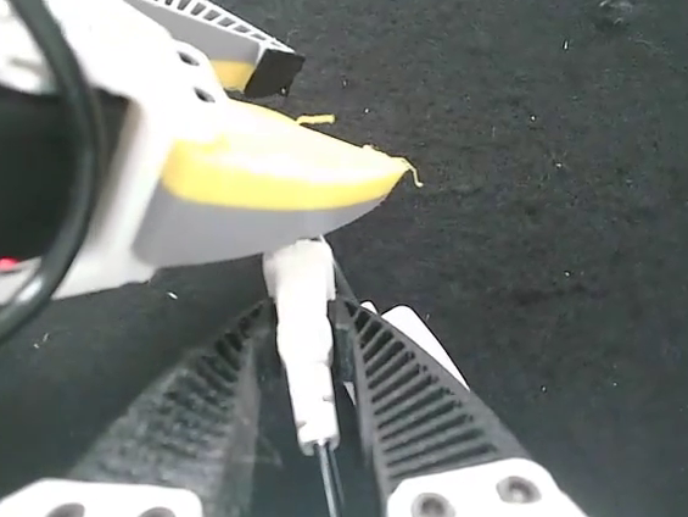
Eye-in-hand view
What's the camera's distance to the spot at (107, 203), in m? Number only. Answer: 0.086
I want to know how far the spot at (395, 418) is from the slim white plug near (301, 276). I need it in m. Number only. Answer: 0.042
The spot at (45, 409) to the spot at (107, 203), how far, in m? Number only. Answer: 0.116
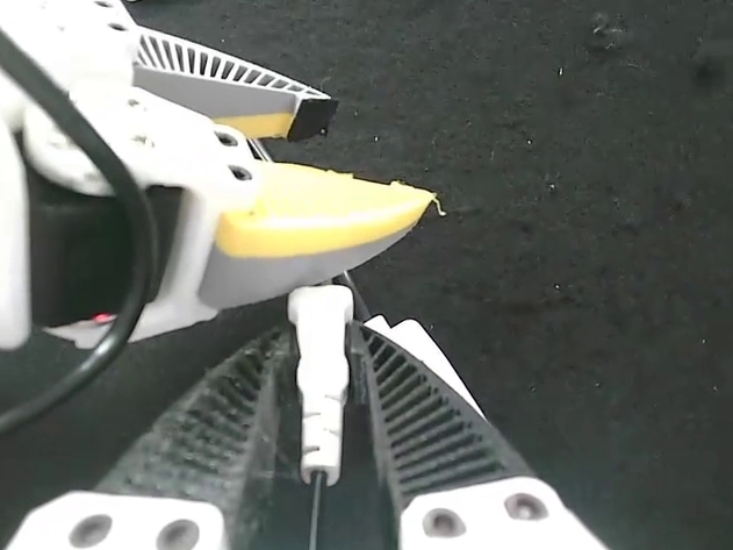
What's the camera's distance to the small white plug near (321, 384), in m? Number only. Answer: 0.116
I want to know how far the small white plug near (321, 384) is from the spot at (541, 352). I need it in m. Number only. Answer: 0.115
The spot at (669, 443) to the spot at (237, 487), how far, in m? Number only. Answer: 0.173
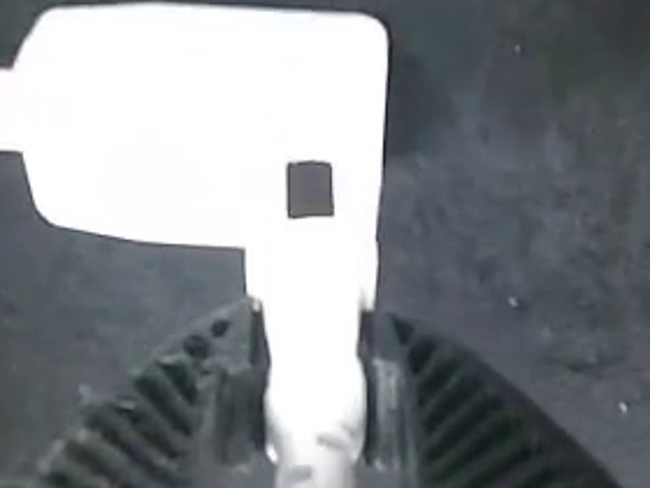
What's the camera's distance to the spot at (319, 289), in m? Number only. Answer: 0.131
I want to know how far the white socket block near (189, 124) is from the narrow white plug near (319, 321). I need it in m. Number only. Answer: 0.030
The spot at (182, 124) to the spot at (319, 142), how far, in m? Number only. Answer: 0.018
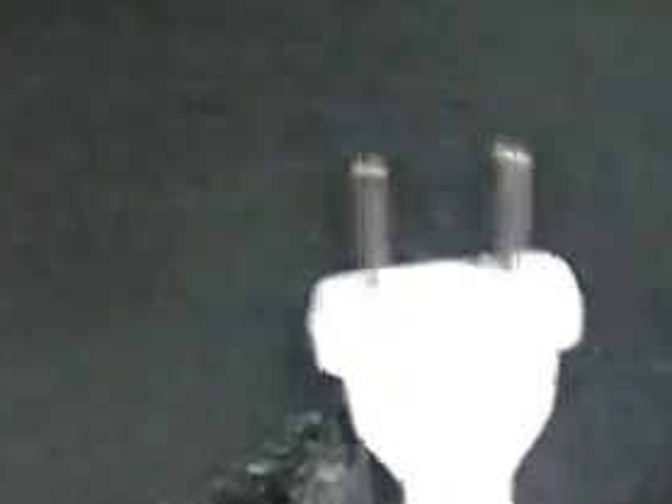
What's the camera's distance to the white two-prong plug near (442, 369), in m? Number only. Answer: 0.108
I want to know how far the white two-prong plug near (442, 369) is from the spot at (149, 325). I need it in m. Number only. Answer: 0.030
The spot at (532, 488) to the spot at (265, 161), how far, in m? Number only. Answer: 0.047
